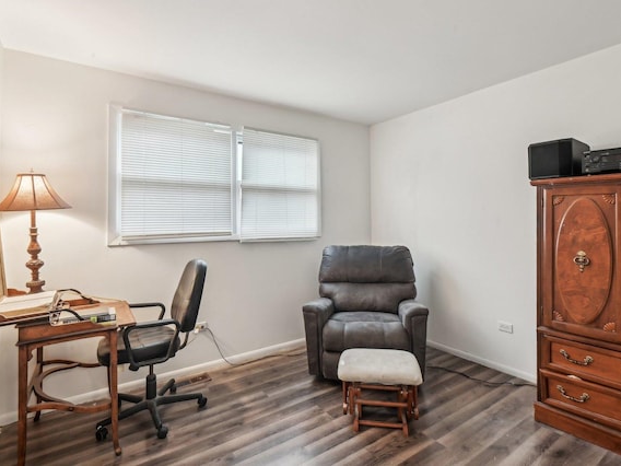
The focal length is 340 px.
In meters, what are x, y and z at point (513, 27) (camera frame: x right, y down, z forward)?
(1.27, -1.29, 2.10)

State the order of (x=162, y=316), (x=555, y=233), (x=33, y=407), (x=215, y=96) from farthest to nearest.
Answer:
(x=215, y=96)
(x=162, y=316)
(x=555, y=233)
(x=33, y=407)

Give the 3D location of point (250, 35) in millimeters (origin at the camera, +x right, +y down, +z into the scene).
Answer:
(-385, -1278, 2184)

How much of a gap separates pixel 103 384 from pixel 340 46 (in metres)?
3.07

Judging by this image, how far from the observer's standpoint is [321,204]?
3.84 metres

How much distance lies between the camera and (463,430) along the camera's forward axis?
7.01 feet

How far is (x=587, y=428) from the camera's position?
2.00 metres

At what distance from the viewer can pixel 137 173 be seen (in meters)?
2.75

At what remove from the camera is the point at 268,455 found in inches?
76.3

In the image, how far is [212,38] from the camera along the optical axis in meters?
2.22

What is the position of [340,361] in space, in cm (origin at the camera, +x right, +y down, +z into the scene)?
(21, 88, 229)

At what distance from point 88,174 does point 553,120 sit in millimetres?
3620

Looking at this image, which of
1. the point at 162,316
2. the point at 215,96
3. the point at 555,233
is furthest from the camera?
the point at 215,96

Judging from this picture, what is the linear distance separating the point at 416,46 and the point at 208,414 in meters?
2.94

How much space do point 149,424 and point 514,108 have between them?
371 centimetres

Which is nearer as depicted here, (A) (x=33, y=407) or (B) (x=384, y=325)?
(A) (x=33, y=407)

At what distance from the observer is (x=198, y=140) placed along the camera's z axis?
3.03 meters

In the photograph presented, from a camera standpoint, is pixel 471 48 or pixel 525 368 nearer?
pixel 471 48

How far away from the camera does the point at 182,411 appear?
2410 mm

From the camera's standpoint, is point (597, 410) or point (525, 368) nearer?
point (597, 410)

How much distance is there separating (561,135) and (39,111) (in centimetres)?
386

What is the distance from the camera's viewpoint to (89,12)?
1.94 metres

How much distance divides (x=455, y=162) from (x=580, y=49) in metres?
1.21
